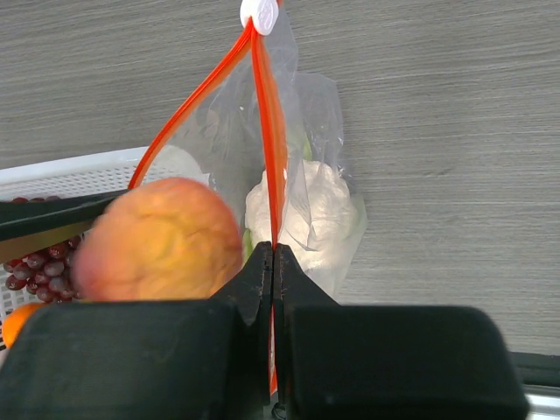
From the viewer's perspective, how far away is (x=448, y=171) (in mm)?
349

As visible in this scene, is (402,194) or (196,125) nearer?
(402,194)

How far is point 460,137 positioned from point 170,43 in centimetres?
34.7

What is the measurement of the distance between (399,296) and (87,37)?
49.4 centimetres

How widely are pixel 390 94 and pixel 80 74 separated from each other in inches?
15.25

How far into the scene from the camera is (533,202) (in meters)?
0.334

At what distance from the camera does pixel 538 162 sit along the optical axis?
33.1 centimetres

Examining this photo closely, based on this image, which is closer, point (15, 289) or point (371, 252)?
point (371, 252)

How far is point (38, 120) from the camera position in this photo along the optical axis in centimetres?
45.9

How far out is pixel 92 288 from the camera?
0.414 ft

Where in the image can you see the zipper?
[269, 132]

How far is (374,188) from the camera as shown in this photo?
0.367 metres

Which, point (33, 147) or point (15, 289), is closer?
point (15, 289)

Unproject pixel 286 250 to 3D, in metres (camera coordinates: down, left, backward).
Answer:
(0.015, -0.002, -0.129)

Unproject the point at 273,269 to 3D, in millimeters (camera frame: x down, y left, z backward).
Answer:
(19, 3, -111)

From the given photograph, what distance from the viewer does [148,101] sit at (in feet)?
1.381

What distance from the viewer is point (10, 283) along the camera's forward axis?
15.79 inches

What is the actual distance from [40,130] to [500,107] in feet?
1.826
